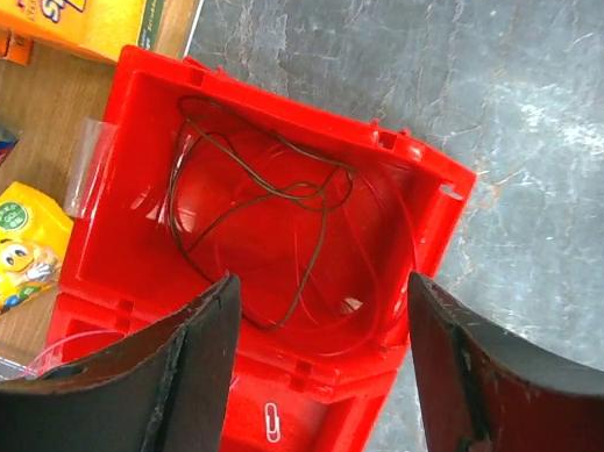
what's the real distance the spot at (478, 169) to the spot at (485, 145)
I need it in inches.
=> Roughly 0.6 inches.
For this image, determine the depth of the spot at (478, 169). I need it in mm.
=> Estimated at 271 millimetres.
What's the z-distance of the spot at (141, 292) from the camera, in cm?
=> It's about 22.6 centimetres away.
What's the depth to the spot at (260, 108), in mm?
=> It's about 201 millimetres away.
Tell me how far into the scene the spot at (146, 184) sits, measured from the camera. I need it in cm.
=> Depth: 25.4 centimetres.
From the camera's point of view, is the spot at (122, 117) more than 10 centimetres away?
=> Yes
